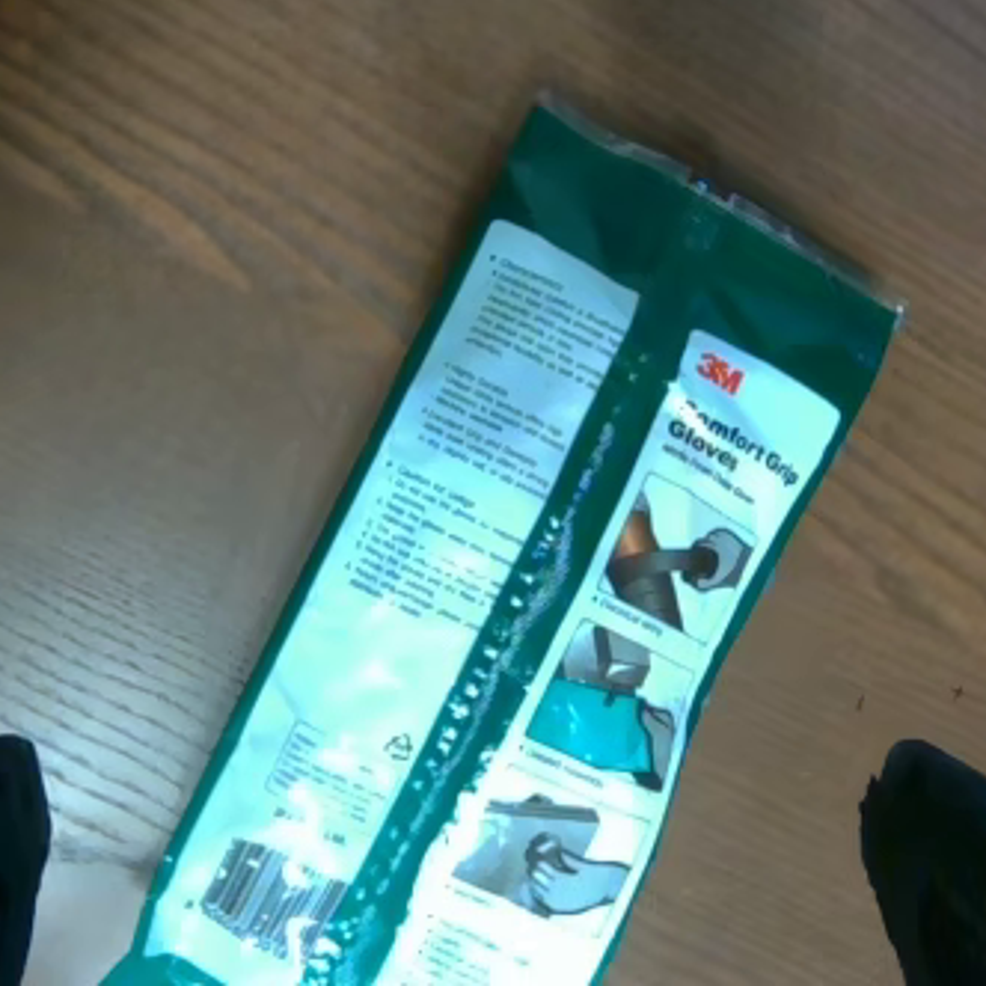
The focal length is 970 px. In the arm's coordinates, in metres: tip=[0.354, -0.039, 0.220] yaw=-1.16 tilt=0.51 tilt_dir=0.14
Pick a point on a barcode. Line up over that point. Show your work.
Barcode: pixel (274, 901)
Going straight down, the gripper lands at: (350, 587)
Gap right in the picture ≈ -0.020 m
Gap up in the picture ≈ -0.092 m
Picture right, in the arm's axes = (cos(yaw), sin(yaw)) = (cos(-1.16), sin(-1.16)) = (0.399, -0.917)
Picture up, in the arm's axes = (-sin(yaw), cos(yaw)) = (0.917, 0.399)
Move = gap right * picture right + gap up * picture up = -0.020 * (0.399, -0.917) + (-0.092) * (0.917, 0.399) = (-0.092, -0.018) m
Target = tip + move = (0.354, -0.039) + (-0.092, -0.018) = (0.262, -0.057) m
Length of the move = sqrt((-0.092)^2 + (-0.018)^2) = 0.094 m
Lined up already (within 0.02 m)? 0.094 >= 0.02, so no
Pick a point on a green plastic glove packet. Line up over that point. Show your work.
Green plastic glove packet: pixel (414, 847)
Going straight down, the gripper lands at: (350, 587)
Gap right in the picture ≈ 0.020 m
Gap up in the picture ≈ -0.075 m
Picture right, in the arm's axes = (cos(yaw), sin(yaw)) = (cos(-1.16), sin(-1.16)) = (0.399, -0.917)
Picture up, in the arm's axes = (-sin(yaw), cos(yaw)) = (0.917, 0.399)
Move = gap right * picture right + gap up * picture up = 0.020 * (0.399, -0.917) + (-0.075) * (0.917, 0.399) = (-0.061, -0.048) m
Target = tip + move = (0.354, -0.039) + (-0.061, -0.048) = (0.293, -0.087) m
Length of the move = sqrt((-0.061)^2 + (-0.048)^2) = 0.078 m
Lined up already (within 0.02 m)? 0.078 >= 0.02, so no
